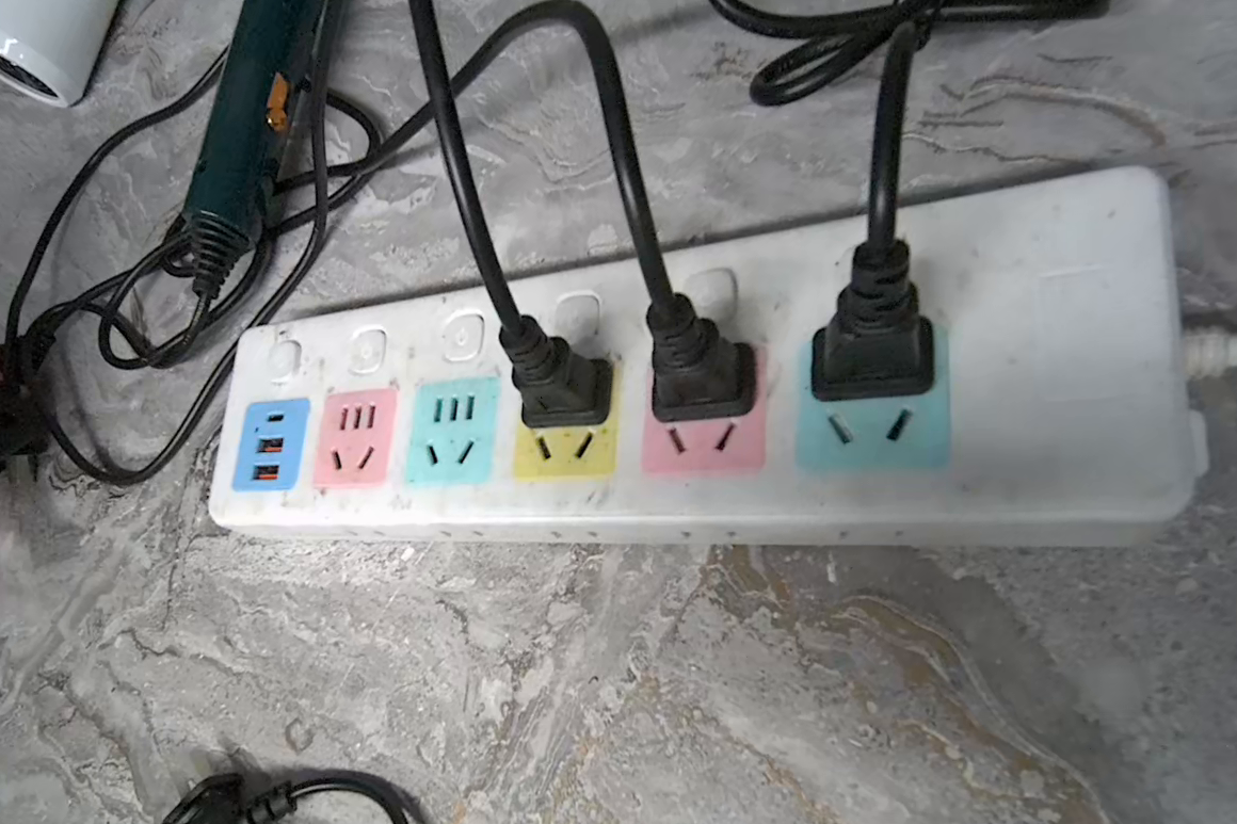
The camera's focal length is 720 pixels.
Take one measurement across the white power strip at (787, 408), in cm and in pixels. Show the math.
Actual span ~ 29.6 cm
Opposite edges: (210, 500), (1180, 346)
Span in pixels = sqrt((1180 - 210)**2 + (500 - 346)**2) = 982 px
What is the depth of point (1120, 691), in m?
0.17
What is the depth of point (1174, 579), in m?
0.17
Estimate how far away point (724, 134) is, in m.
0.25
